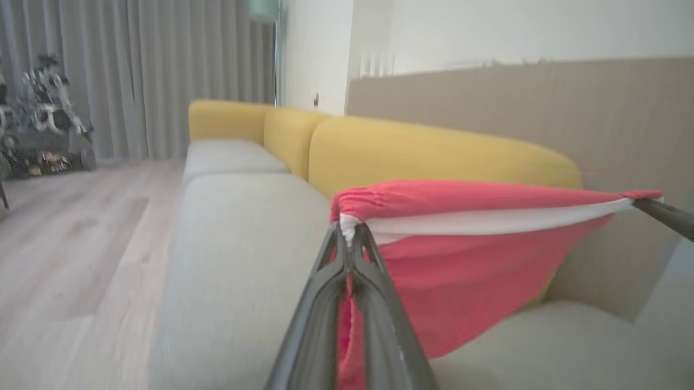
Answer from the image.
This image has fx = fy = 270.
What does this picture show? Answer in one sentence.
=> A gripper holds up a red and white piece of fabric in front of a sofa with grey seats and yellow backrests.
Of the two, pixel 409,71 and the grey seat located at 244,244, which one is farther back? Reply in plain English.
=> Between pixel 409,71 and the grey seat located at 244,244, the more distant from the lens is pixel 409,71.
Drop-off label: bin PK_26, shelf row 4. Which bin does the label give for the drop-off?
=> The label gives bin PK_26.
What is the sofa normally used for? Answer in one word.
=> Sitting
Looking at this photo, what's the depth of the yellow backrest located at 422,151 (centimetres)? Reply in plain English.
=> The camera is separated from the yellow backrest located at 422,151 by 71.7 centimetres.
If you measured from the camera, would pixel 107,212 or pixel 621,233 be closer? Reply in plain English.
=> For pixel 107,212 versus pixel 621,233, closer to the camera is pixel 621,233.
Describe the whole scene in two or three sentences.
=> A long sofa with grey seats and a yellow back stands along a wall in a room with a pale wood-look floor. In front of it, a dark gripper pinches a red cloth with a white band, which is also held at its far end on the right. Grey curtains hang in the background, with a wheeled machine standing near them on the left.
